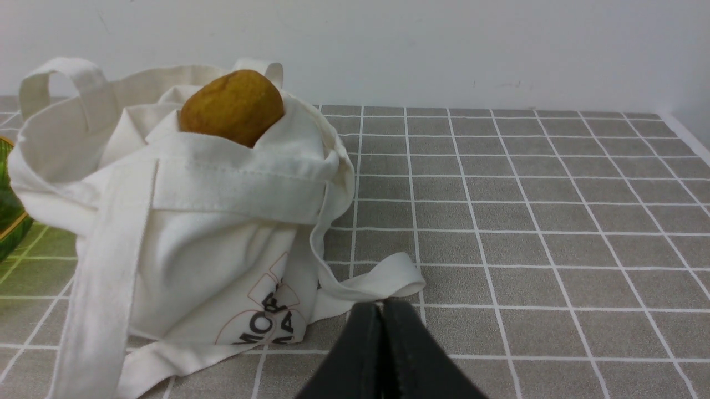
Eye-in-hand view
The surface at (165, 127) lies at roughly 0.336 m from the camera.
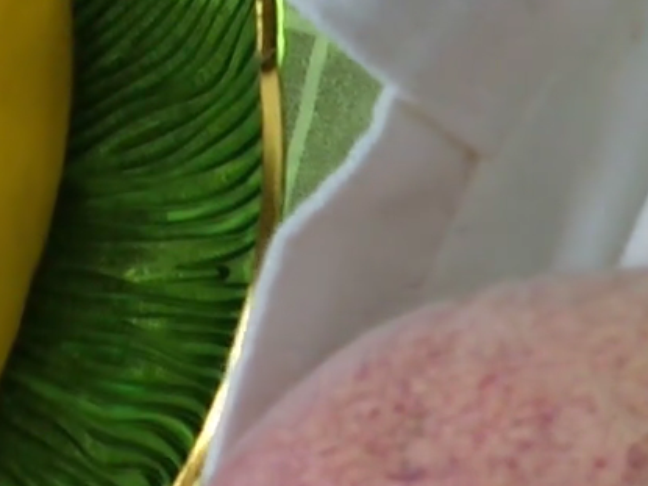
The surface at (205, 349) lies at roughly 0.252 m from the camera.
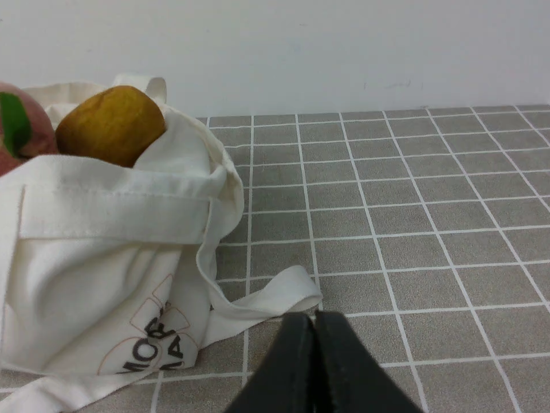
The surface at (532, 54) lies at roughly 0.611 m from the camera.
